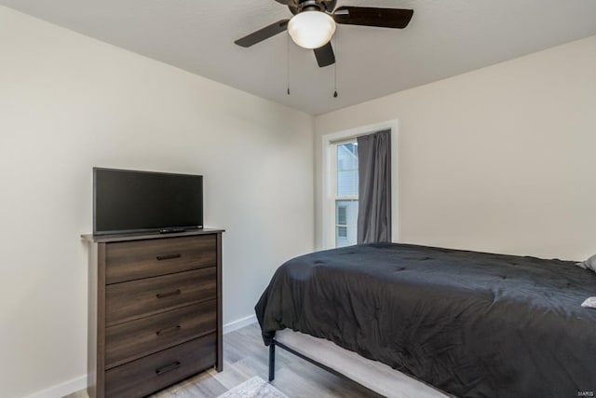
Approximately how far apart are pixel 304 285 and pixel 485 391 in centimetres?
104

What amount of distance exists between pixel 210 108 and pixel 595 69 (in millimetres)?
3122

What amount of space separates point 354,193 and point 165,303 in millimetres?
2523

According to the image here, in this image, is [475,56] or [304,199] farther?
[304,199]

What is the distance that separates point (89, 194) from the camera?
80.6 inches

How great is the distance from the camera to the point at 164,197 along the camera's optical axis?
2.17 m

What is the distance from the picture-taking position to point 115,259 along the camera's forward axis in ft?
5.66

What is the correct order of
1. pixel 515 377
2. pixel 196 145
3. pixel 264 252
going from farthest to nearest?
pixel 264 252 → pixel 196 145 → pixel 515 377

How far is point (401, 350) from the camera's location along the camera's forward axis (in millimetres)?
1383

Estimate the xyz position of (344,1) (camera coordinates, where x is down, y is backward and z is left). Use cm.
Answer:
(-119, -171, -28)

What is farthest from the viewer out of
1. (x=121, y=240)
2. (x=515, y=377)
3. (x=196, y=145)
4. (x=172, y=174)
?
(x=196, y=145)

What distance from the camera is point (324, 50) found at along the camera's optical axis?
1754 mm

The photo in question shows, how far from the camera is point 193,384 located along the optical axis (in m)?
2.03

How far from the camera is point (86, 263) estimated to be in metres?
2.02

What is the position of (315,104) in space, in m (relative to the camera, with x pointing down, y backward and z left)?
(-1.16, -3.50, -0.21)

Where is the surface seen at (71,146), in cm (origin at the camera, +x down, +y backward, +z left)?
(-37, -199, 159)

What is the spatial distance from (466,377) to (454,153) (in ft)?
6.98

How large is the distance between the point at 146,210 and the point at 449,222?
267cm

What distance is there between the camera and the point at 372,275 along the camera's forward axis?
1602 millimetres

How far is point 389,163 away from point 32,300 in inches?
127

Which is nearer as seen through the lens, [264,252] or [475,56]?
[475,56]

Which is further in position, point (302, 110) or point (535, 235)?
point (302, 110)

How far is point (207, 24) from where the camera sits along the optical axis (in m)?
1.94
